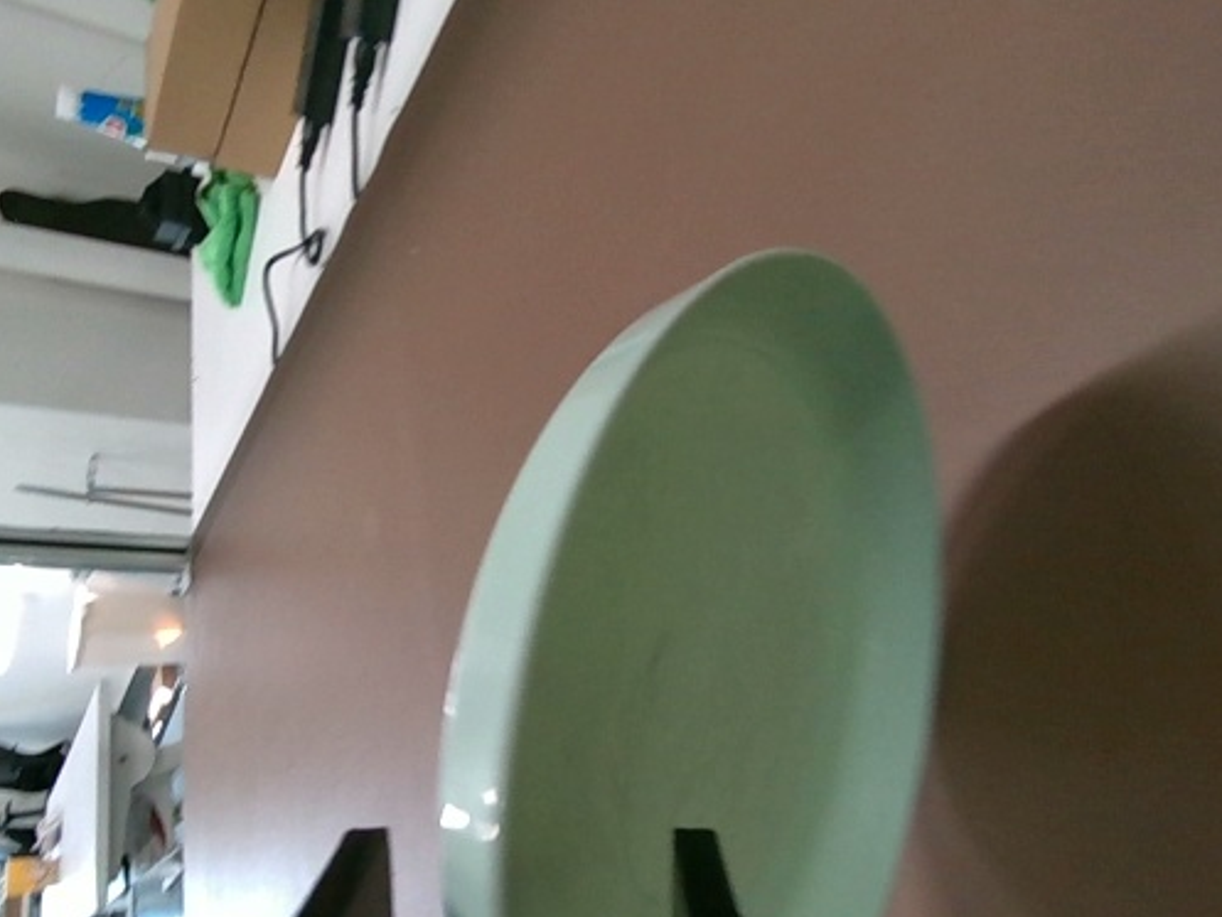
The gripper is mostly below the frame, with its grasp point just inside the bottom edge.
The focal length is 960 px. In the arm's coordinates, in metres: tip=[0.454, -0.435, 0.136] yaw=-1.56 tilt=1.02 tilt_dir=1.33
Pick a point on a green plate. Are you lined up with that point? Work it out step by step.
Green plate: at (701, 642)
Going straight down, the gripper lands at: (779, 837)
Error right in the picture ≈ 0.007 m, ignoring height (the point only appears left of the landing spot because of the viewpoint)
Error up in the picture ≈ 0.040 m
Picture right, in the arm's axes = (cos(yaw), sin(yaw)) = (cos(-1.56), sin(-1.56)) = (0.011, -1.000)
Picture up, in the arm's axes = (-sin(yaw), cos(yaw)) = (1.000, 0.011)
Move = error right * picture right + error up * picture up = 0.007 * (0.011, -1.000) + 0.040 * (1.000, 0.011) = (0.040, -0.007) m
Goal = tip + move = (0.454, -0.435) + (0.040, -0.007) = (0.494, -0.442) m
Distance to move = sqrt(0.040^2 + (-0.007)^2) = 0.041 m
Lined up (within 0.02 m)? 0.041 >= 0.02, so no
